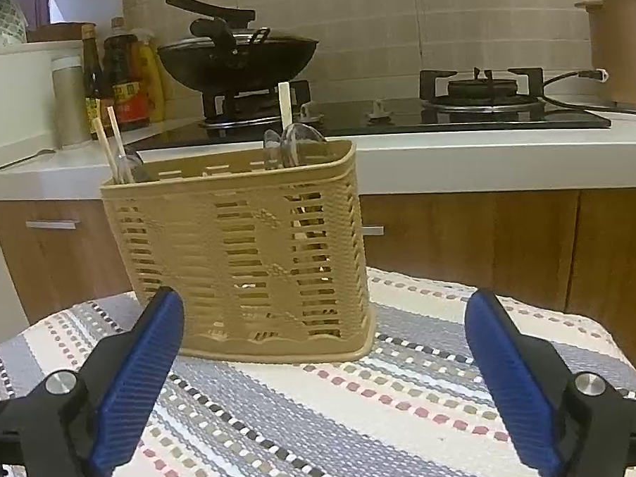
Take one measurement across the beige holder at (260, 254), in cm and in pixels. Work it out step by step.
True size ≈ 16.2 cm
Opposite edges: (226, 152), (248, 361)
Size in pixels = √((248 − 226)² + (361 − 152)²) = 210 px
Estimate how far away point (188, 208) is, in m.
0.27
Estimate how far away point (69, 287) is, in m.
0.67
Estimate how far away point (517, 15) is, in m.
0.89
